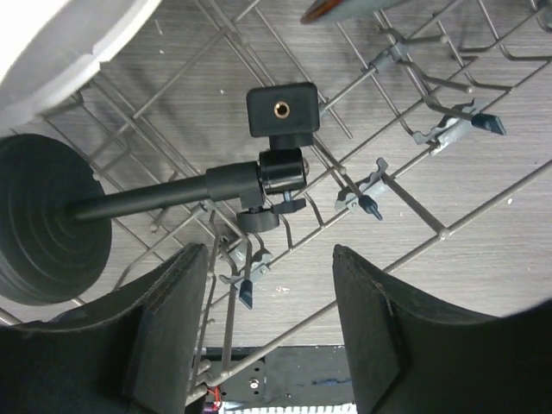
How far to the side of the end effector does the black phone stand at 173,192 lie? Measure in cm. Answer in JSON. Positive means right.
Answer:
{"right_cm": -6.0}
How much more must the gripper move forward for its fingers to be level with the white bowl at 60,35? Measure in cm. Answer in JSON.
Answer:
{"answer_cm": 5.4}
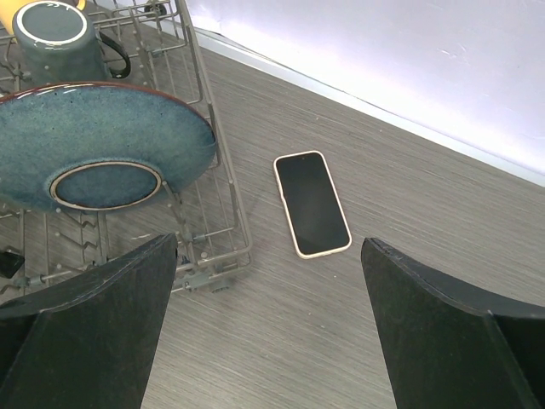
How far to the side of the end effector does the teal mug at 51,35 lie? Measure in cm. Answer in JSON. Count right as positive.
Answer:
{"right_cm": -25.3}
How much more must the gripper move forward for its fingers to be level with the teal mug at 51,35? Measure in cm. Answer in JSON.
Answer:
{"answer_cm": 30.7}
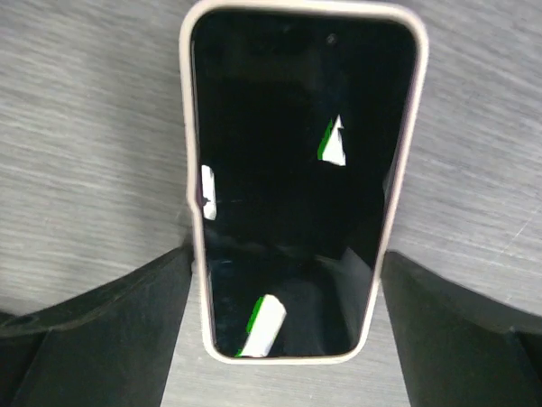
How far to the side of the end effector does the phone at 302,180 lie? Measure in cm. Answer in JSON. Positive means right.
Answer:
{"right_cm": 0.7}
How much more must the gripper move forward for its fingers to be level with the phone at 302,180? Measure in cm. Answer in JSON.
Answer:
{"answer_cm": 1.1}
